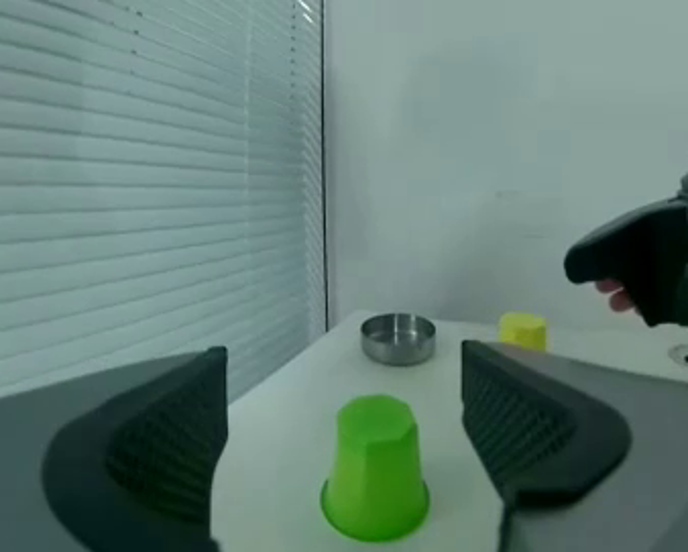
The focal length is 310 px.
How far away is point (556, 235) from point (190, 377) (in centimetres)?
52.5

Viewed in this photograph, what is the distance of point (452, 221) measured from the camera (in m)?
0.488

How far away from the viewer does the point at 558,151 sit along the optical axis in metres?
0.398

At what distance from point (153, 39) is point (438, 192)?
1.495 feet

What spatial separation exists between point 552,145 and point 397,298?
367 mm

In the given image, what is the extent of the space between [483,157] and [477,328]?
0.269m

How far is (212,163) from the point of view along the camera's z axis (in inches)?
13.15

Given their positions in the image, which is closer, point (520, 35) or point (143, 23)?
point (143, 23)

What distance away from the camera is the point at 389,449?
0.593 ft

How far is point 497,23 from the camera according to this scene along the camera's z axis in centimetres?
36.6

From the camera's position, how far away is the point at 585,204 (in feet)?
1.324

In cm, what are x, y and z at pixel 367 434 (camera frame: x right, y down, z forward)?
(1.4, 9.6, 18.3)

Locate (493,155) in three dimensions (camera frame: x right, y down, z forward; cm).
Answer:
(24.3, -18.3, 43.6)

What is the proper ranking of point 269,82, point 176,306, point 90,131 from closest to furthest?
point 90,131 < point 176,306 < point 269,82

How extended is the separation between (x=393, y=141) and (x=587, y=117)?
1.072ft

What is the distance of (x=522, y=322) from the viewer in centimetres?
30.4

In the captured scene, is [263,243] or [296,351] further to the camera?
[296,351]

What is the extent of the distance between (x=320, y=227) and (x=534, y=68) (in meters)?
0.463

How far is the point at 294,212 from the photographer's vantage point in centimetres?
50.5

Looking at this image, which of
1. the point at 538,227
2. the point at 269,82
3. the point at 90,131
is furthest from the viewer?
the point at 538,227

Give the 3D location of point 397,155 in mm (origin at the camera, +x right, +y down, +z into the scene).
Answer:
(94, -203, 493)

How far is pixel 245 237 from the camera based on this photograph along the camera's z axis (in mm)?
407
